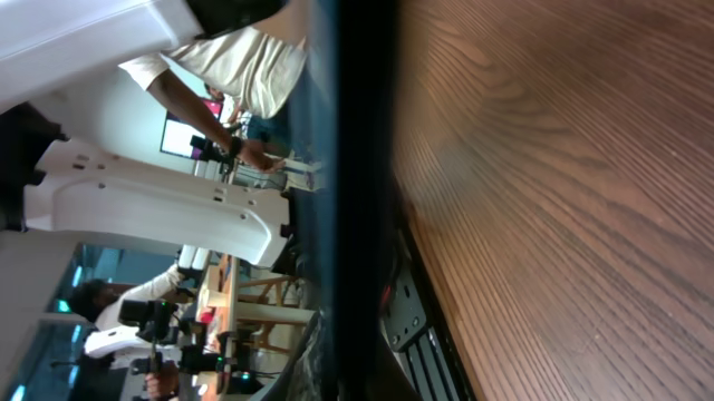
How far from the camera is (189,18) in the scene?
19.2 centimetres

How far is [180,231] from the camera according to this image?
1.045 feet

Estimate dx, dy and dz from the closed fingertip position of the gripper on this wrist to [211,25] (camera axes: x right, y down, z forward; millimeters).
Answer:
(-78, -131, 103)

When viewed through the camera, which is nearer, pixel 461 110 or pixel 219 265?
pixel 461 110

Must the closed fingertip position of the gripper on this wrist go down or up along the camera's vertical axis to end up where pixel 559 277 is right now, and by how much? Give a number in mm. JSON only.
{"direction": "down", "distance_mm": 24}

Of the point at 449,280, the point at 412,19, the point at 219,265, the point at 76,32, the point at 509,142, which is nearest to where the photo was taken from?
the point at 76,32

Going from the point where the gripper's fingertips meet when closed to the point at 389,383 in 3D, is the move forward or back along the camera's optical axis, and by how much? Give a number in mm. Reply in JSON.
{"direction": "back", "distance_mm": 36}

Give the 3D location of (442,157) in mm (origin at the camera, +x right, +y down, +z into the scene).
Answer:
(105, -49, 429)

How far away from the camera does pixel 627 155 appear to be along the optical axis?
0.245 metres

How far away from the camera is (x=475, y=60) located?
0.416 meters

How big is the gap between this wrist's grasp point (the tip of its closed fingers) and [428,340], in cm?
29.6

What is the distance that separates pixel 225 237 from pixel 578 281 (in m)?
0.288

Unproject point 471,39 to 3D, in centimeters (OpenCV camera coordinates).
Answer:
(14.1, -19.1, 43.1)

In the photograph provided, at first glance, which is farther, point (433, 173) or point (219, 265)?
point (219, 265)

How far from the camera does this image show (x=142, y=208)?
11.69 inches

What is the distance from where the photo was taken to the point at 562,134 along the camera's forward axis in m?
0.293

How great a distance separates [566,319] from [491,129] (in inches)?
7.57

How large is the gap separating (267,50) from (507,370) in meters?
0.948

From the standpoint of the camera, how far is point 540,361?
0.871ft

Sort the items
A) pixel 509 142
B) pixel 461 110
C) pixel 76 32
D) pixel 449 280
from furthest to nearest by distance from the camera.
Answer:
pixel 461 110 → pixel 449 280 → pixel 509 142 → pixel 76 32

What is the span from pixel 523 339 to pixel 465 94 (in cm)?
26.9

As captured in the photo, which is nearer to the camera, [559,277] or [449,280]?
[559,277]

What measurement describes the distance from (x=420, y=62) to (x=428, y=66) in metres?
0.030

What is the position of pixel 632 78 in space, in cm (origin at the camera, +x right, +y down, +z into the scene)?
(19.7, -8.5, 25.4)

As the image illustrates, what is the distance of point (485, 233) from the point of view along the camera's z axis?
34.2 cm

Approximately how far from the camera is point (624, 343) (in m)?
0.221

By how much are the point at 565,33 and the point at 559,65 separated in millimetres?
29
